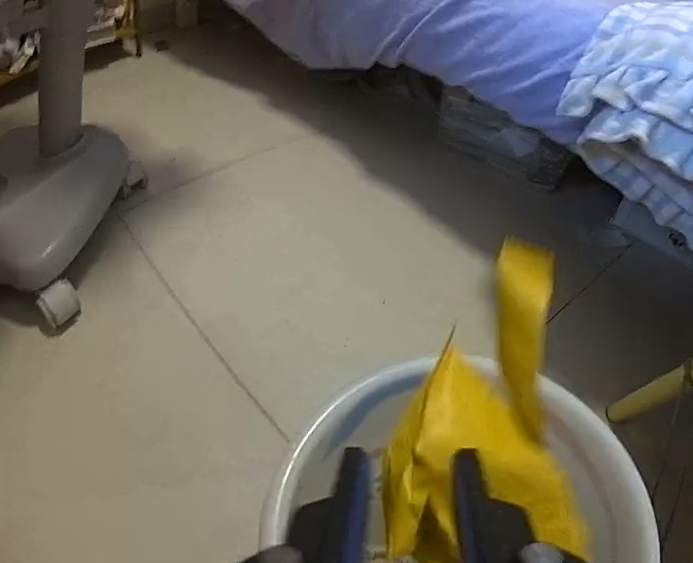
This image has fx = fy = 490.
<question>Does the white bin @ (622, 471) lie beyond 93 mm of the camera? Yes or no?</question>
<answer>Yes.</answer>
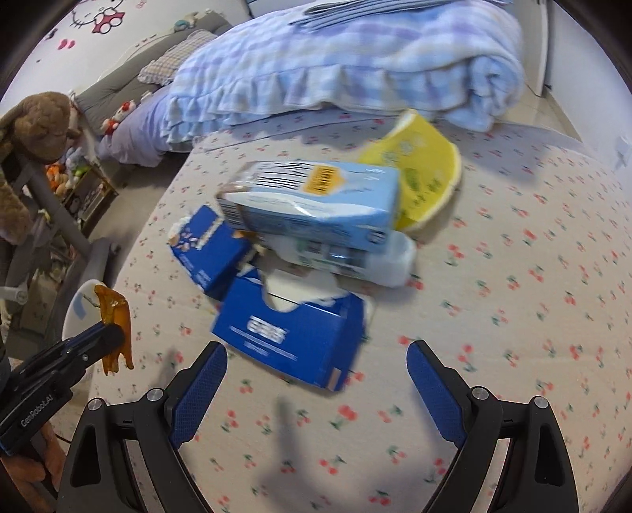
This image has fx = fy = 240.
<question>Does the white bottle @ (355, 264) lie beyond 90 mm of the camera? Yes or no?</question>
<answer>Yes.</answer>
